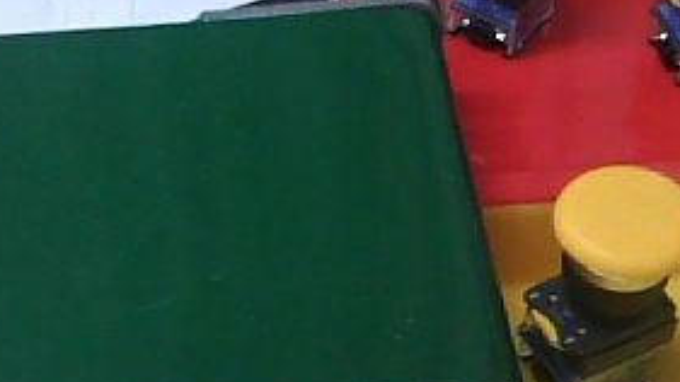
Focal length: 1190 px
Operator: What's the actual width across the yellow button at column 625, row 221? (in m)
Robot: 0.036 m
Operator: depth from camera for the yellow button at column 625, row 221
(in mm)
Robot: 315 mm
